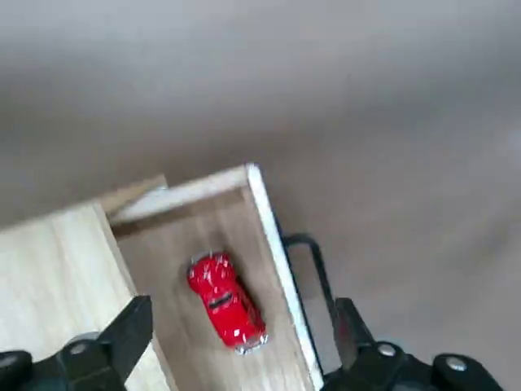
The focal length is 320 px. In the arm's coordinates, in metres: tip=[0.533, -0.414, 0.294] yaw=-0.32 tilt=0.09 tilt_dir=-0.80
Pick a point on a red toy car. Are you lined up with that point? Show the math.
Red toy car: at (225, 301)
Spot straight below the gripper: (242, 201)
Error right in the image ≈ -0.019 m
Error up in the image ≈ -0.079 m
Image right, in the arm's axes = (cos(yaw), sin(yaw)) = (cos(-0.32), sin(-0.32)) = (0.949, -0.315)
Image up, in the arm's axes = (-sin(yaw), cos(yaw)) = (0.315, 0.949)
Move = error right × image right + error up × image up = -0.019 × (0.949, -0.315) + (-0.079) × (0.315, 0.949) = (-0.043, -0.069) m
Goal = tip + move = (0.533, -0.414) + (-0.043, -0.069) = (0.490, -0.483) m
Distance to move = √((-0.043)² + (-0.069)²) = 0.081 m
Lined up (within 0.02 m)? 0.081 ≥ 0.02, so no
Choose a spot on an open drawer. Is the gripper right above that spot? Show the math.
Open drawer: at (269, 243)
Spot straight below the gripper: (242, 201)
Error right in the image ≈ 0.023 m
Error up in the image ≈ -0.013 m
Image right, in the arm's axes = (cos(yaw), sin(yaw)) = (cos(-0.32), sin(-0.32)) = (0.949, -0.315)
Image up, in the arm's axes = (-sin(yaw), cos(yaw)) = (0.315, 0.949)
Move = error right × image right + error up × image up = 0.023 × (0.949, -0.315) + (-0.013) × (0.315, 0.949) = (0.018, -0.020) m
Goal = tip + move = (0.533, -0.414) + (0.018, -0.020) = (0.551, -0.434) m
Distance to move = √(0.018² + (-0.020)²) = 0.027 m
Lined up (within 0.02 m)? 0.027 ≥ 0.02, so no
